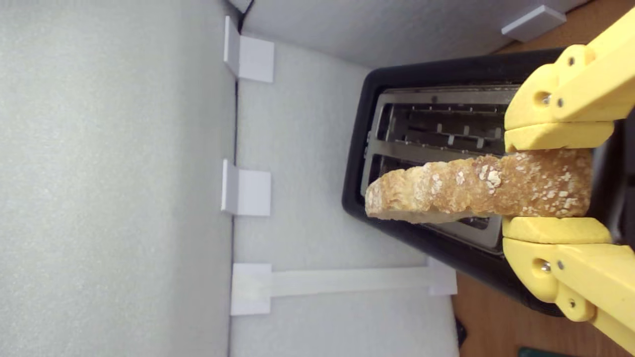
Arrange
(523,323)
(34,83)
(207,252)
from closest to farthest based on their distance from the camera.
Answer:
1. (34,83)
2. (207,252)
3. (523,323)

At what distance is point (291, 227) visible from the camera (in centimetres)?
62.2

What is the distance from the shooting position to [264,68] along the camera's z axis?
65.2 centimetres

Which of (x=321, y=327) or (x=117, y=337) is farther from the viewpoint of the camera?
(x=321, y=327)

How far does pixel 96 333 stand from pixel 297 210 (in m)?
0.34

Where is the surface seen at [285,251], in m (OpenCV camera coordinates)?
(-0.034, 0.108, 0.609)

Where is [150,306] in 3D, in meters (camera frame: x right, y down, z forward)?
(-0.173, 0.133, 0.412)

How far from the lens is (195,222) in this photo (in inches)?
18.98

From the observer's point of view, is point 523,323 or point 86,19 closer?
point 86,19

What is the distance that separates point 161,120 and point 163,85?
4.6 cm

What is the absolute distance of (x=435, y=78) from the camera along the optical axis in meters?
0.47

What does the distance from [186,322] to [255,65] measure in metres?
0.43

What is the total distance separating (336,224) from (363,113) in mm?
205

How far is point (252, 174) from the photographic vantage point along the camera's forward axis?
603mm

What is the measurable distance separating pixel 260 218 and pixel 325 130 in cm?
21.4

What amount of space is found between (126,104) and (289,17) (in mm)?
326

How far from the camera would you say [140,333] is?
0.40 m

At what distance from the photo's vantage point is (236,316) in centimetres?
55.6

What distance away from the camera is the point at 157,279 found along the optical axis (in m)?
0.42

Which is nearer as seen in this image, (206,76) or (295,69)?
(206,76)

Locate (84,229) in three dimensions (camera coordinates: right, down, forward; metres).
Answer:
(-0.229, 0.044, 0.383)

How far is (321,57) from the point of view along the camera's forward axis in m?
0.72

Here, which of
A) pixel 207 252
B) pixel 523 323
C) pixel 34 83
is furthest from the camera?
pixel 523 323
